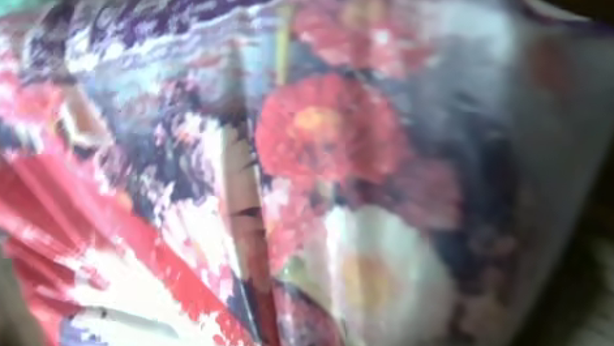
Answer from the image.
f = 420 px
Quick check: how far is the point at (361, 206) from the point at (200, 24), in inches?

Somewhere around 1.7 in.

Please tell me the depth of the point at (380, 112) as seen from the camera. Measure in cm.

The camera is 6.3 cm from the point at (380, 112).

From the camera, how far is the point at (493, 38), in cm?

I'd estimate 6.0 cm.

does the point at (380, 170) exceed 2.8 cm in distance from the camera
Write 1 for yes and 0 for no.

1

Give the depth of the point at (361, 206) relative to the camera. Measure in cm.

It's roughly 6.2 cm from the lens.

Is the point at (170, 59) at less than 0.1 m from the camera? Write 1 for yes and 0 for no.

1

